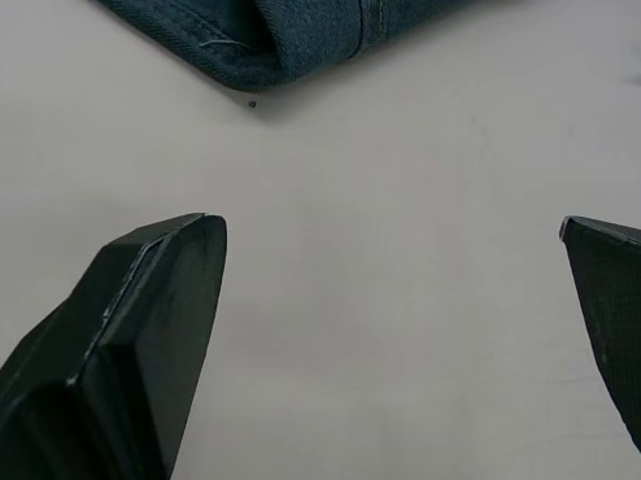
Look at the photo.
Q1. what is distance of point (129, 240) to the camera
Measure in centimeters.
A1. Close to 7.5 centimeters.

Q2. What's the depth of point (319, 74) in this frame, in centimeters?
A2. I'd say 21.4 centimeters.

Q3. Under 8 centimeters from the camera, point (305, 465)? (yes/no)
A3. No.

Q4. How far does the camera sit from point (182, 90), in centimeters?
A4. 20.0 centimeters.

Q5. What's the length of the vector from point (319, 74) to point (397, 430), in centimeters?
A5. Somewhere around 14.6 centimeters.

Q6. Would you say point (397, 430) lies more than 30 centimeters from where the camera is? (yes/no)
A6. No.

